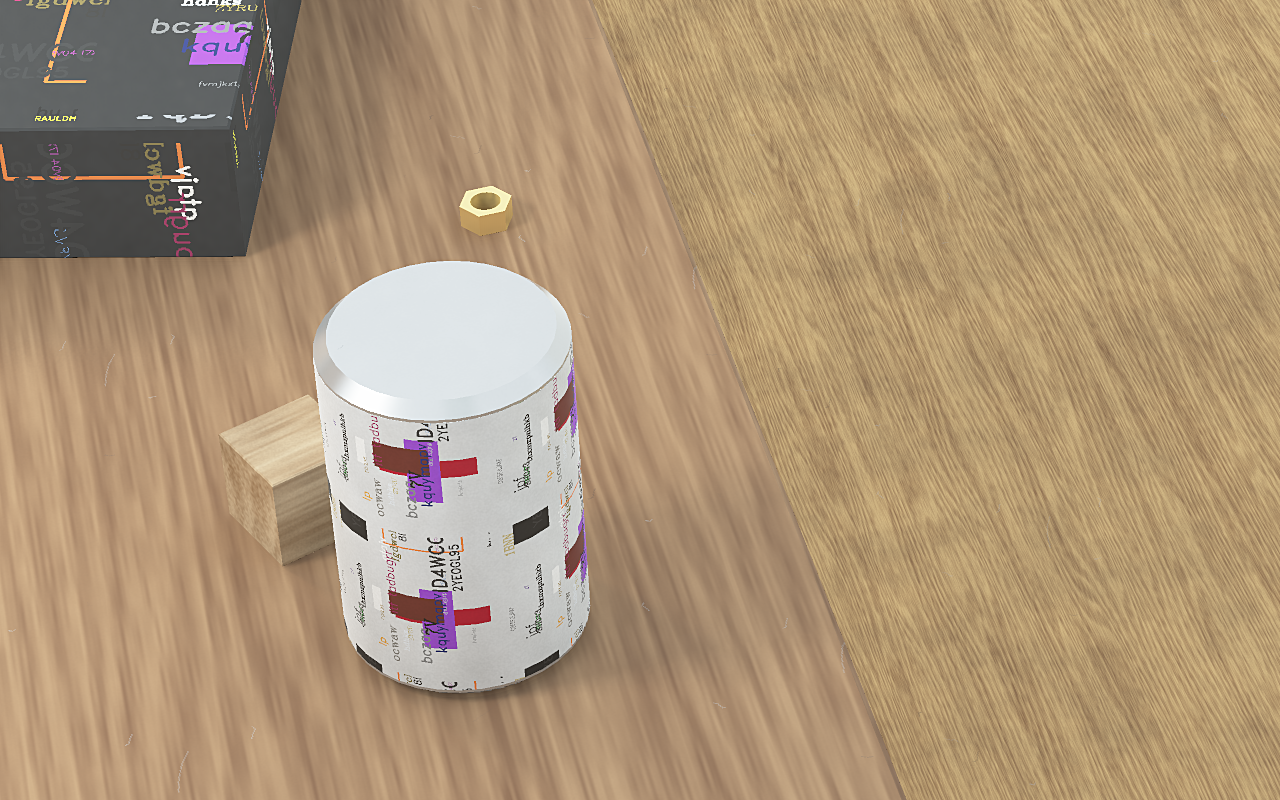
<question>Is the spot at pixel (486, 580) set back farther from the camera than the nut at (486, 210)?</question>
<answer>nope</answer>
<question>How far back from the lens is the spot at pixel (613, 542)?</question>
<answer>approximately 1.21 m</answer>
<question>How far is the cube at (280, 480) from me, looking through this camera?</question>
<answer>approximately 1.19 m</answer>
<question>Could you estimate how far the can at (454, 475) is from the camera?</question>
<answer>approximately 1.11 m</answer>
